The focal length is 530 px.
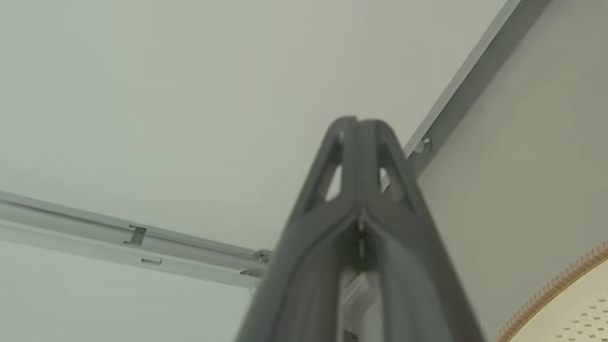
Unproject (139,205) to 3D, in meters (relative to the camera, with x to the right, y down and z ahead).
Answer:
(-0.324, 0.065, 1.092)

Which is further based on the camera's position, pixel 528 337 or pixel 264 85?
pixel 264 85

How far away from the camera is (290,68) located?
868mm

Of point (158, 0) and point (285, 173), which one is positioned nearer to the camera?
point (158, 0)

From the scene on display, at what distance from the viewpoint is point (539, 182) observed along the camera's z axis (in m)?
0.737

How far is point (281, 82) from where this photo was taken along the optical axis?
887 mm

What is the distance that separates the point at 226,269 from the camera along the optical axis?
110.9 centimetres

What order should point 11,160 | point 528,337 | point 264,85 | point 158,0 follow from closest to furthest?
point 528,337
point 158,0
point 264,85
point 11,160

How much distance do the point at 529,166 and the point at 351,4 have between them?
36.2 cm

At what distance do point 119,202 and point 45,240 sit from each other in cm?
14.5

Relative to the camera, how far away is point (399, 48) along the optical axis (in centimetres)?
84.4

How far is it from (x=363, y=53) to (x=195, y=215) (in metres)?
0.499

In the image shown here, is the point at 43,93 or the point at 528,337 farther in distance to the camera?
the point at 43,93

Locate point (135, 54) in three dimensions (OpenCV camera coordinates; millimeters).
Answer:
(-270, -188, 847)

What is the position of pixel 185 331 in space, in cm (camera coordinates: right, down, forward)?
(-20.4, 27.6, 98.8)

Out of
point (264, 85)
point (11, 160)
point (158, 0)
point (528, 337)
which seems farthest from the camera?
point (11, 160)

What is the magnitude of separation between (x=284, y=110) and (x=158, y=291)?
40.1cm

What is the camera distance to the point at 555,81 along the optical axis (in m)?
0.747

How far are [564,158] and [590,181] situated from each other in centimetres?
5.6

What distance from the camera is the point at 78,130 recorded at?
95.4 cm

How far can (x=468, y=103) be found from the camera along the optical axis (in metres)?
0.956

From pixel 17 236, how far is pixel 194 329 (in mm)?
349

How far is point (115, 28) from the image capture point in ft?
2.667
